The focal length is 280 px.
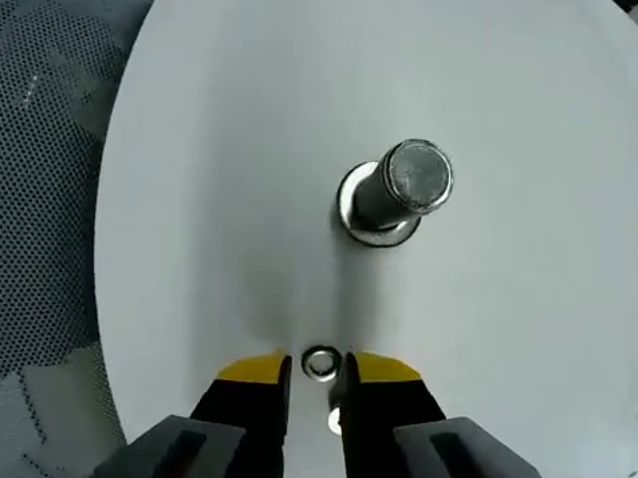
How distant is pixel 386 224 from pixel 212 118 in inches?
4.04

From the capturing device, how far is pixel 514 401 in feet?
0.407

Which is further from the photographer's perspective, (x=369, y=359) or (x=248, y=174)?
(x=248, y=174)

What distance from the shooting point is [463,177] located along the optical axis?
129 millimetres

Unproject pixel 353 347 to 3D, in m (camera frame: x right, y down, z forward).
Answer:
(0.016, 0.051, 0.125)

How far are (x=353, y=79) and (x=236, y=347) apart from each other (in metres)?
0.147

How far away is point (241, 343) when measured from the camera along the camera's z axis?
0.126 m

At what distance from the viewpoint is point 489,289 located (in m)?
0.126

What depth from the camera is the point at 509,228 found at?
128mm

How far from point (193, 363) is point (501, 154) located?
0.651 feet

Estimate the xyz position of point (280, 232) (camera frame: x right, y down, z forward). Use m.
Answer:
(-0.017, -0.003, 0.128)

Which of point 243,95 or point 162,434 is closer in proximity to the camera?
point 162,434

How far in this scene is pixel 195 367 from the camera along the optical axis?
0.411 ft

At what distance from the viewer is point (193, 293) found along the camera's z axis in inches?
4.99

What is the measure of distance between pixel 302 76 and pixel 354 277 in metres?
0.105

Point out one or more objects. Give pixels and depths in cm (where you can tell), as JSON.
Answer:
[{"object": "mesh office chair", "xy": [3, 217]}, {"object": "white table", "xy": [259, 111], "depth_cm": 13.0}, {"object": "steel threaded stud", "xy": [398, 189], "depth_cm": 6.3}, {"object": "small washer", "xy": [319, 362], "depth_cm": 12.5}, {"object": "short loose bolt", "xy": [334, 421]}]

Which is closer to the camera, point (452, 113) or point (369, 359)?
point (369, 359)

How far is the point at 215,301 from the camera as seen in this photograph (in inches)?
4.98
